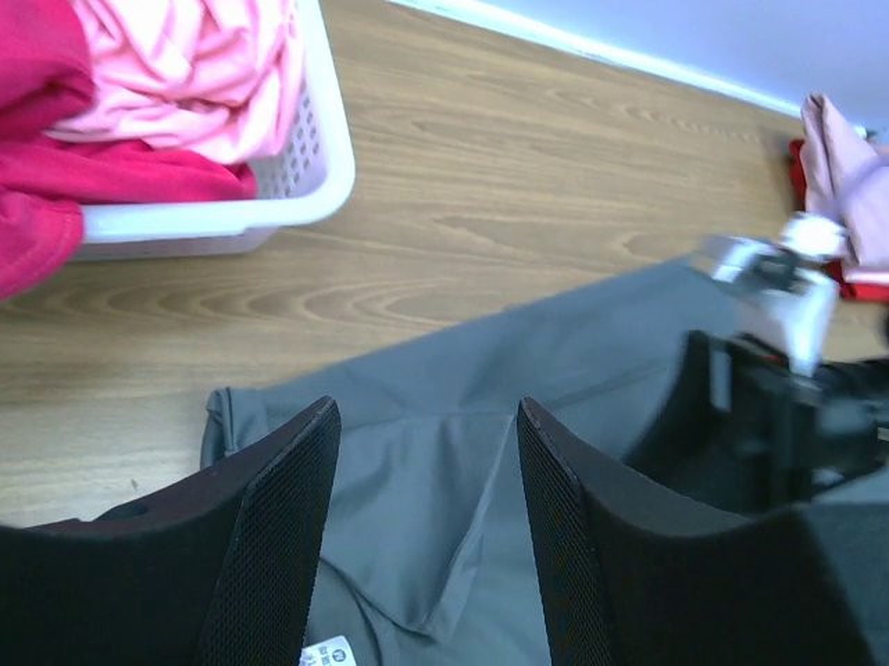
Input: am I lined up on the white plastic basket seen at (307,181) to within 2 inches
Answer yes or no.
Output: no
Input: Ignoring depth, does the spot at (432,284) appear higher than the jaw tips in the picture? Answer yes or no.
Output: Yes.
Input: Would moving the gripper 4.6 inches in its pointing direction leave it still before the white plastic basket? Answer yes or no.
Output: yes
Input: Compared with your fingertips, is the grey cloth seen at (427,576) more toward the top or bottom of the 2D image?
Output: Bottom.
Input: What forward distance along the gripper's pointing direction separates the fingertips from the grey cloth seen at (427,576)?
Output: Roughly 0.6 inches.
